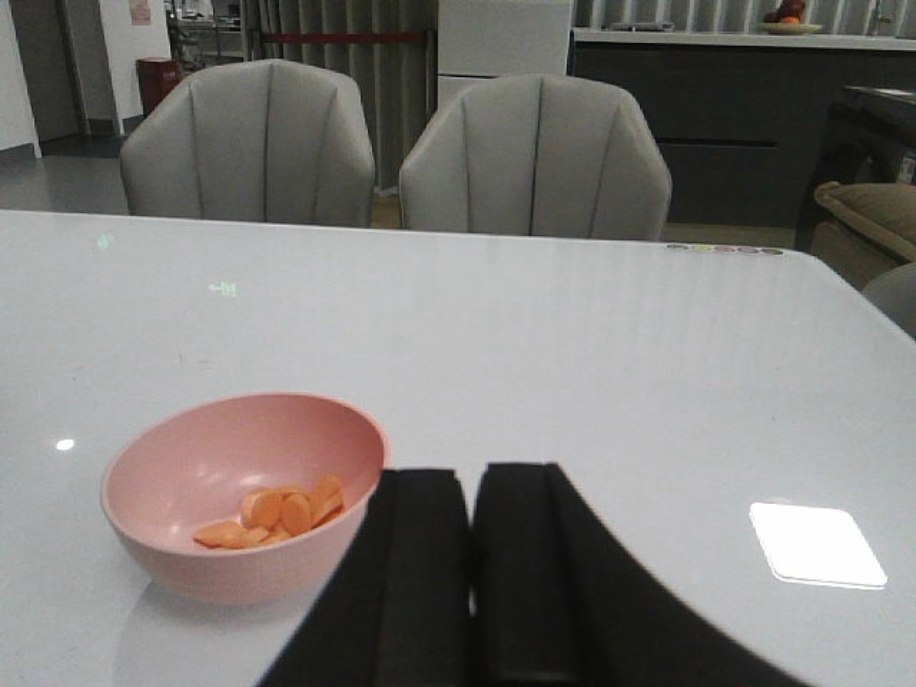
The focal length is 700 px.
Query: How much is the width of the bowl at (182, 478)?
Result: around 13.1 cm
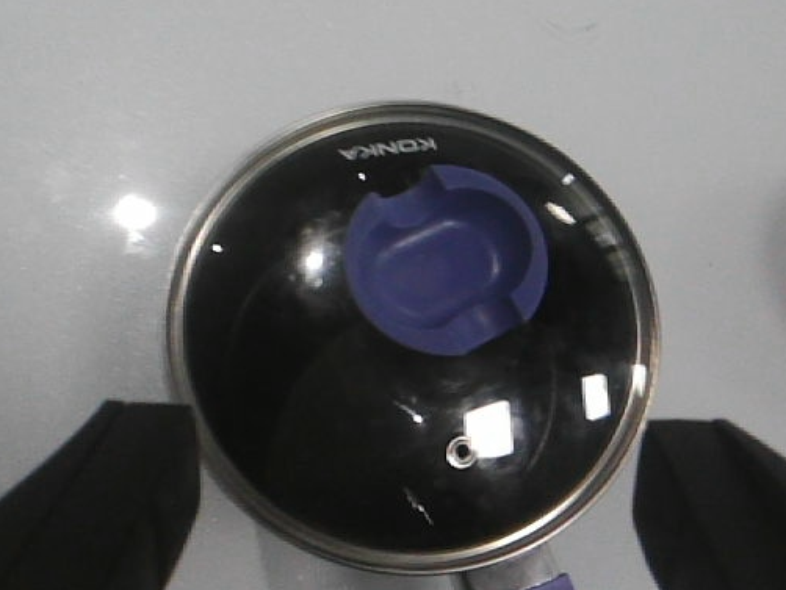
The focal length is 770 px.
Query: How much is the width of the lid at (412, 326)?
Result: around 16.8 cm
